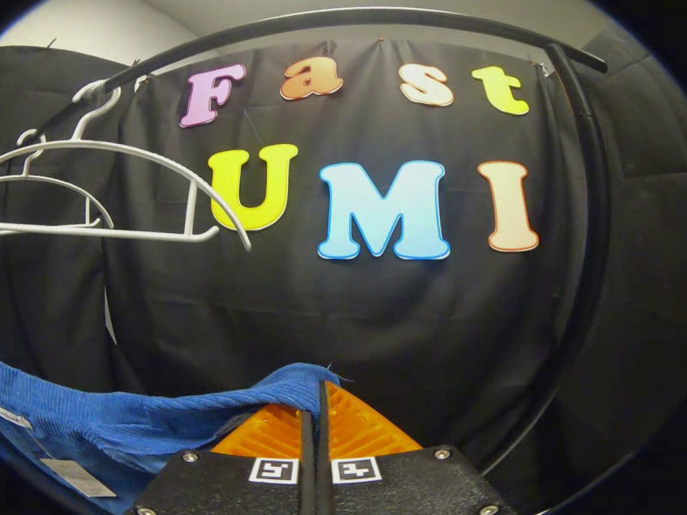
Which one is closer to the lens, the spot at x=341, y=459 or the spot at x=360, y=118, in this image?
The spot at x=341, y=459
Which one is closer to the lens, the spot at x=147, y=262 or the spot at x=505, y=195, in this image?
The spot at x=505, y=195
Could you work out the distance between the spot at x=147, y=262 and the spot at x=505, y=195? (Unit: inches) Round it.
47 in
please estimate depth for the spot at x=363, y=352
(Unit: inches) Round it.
29 in
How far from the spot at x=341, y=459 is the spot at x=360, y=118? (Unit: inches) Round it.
36 in
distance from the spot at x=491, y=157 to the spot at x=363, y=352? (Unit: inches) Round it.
30 in
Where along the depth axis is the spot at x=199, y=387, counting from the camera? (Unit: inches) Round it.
32 in
